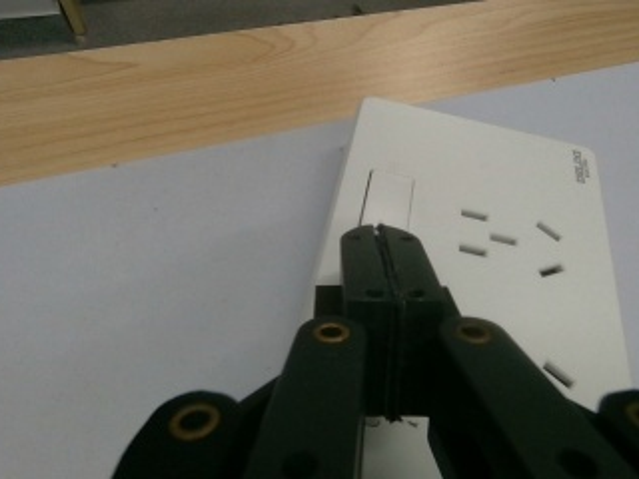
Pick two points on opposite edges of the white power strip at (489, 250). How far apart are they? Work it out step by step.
Actual span ≈ 8.3 cm
Edge pixels: (334, 208), (613, 285)
Apparent span = √((613 − 334)² + (285 − 208)²) = 289 px
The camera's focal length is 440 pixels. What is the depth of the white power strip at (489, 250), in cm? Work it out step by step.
Depth = focal length × actual span / apparent span = 440 × 8.3 / 289 = 12.6 cm
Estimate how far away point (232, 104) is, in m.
0.210
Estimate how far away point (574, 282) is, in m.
0.123
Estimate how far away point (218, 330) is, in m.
0.130
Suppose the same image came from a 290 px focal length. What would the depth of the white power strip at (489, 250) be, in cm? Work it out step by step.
Depth = focal length × actual span / apparent span = 290 × 8.3 / 289 = 8.3 cm
